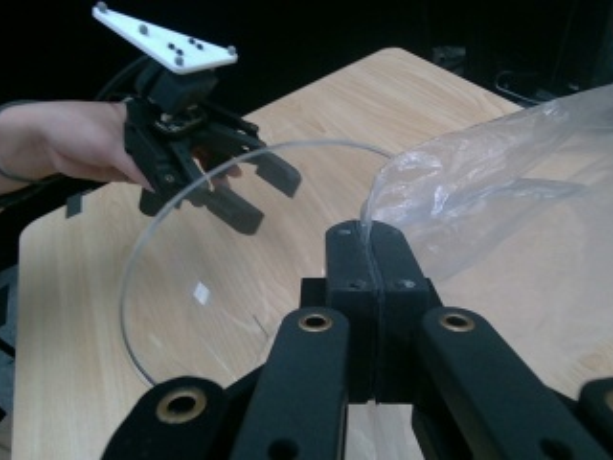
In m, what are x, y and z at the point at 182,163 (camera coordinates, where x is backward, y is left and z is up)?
(-0.299, 0.087, 0.047)

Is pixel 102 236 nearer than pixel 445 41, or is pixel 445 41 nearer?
pixel 102 236

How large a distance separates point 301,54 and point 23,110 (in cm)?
91.8

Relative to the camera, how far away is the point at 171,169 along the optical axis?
0.966 ft

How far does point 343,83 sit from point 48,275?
17.92 inches

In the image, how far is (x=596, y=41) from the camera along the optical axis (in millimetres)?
1177

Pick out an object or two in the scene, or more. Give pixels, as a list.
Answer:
- bag (533,192)

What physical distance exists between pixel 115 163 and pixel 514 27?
4.558 ft

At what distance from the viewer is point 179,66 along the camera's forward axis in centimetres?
28.5

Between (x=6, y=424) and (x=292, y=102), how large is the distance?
496mm

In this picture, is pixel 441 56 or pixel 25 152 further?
pixel 441 56

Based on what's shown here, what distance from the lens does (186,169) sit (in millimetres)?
297

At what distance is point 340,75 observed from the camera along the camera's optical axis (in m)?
0.62

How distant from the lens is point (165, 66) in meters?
0.29

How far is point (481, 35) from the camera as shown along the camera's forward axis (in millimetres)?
1383

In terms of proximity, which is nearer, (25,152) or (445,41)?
(25,152)

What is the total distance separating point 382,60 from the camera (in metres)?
0.62

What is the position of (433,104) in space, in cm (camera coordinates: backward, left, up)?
(-51.8, -16.1, 15.9)
